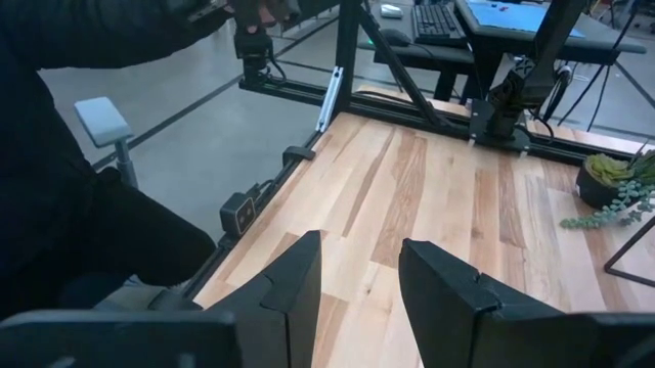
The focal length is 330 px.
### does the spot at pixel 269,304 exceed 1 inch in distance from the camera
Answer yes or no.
yes

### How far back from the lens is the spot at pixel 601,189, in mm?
roughly 554 millimeters

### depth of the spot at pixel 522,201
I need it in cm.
roughly 59.1 centimeters

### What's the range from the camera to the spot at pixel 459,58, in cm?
roughly 100.0 centimeters

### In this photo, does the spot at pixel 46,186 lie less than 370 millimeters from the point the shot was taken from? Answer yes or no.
no

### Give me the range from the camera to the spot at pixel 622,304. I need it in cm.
roughly 44.0 centimeters

